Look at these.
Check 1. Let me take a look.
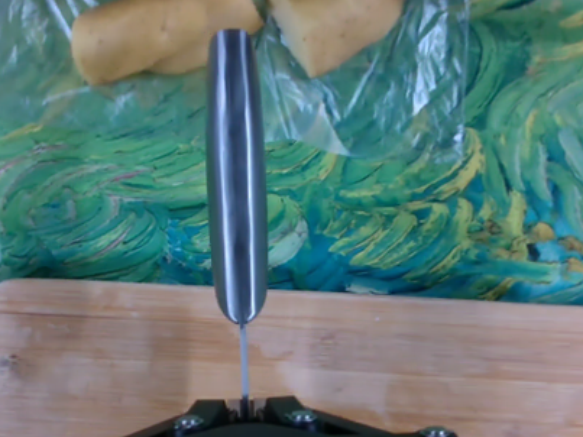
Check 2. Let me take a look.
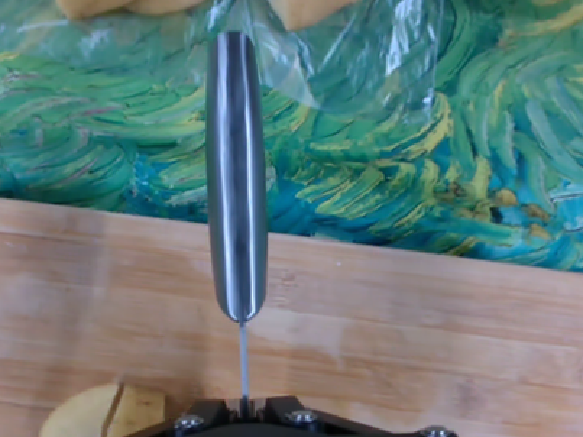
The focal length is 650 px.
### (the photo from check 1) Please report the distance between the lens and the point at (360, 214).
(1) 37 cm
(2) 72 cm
1

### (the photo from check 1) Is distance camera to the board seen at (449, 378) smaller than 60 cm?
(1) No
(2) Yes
2

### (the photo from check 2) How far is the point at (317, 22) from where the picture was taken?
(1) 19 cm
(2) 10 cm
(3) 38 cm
3

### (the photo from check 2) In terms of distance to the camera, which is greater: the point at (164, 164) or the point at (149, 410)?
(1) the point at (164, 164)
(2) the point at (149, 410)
1

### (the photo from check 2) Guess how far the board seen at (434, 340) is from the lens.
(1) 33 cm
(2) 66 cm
1

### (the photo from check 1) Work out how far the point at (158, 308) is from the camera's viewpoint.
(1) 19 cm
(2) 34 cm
2

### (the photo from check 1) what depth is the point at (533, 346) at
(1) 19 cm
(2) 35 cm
2

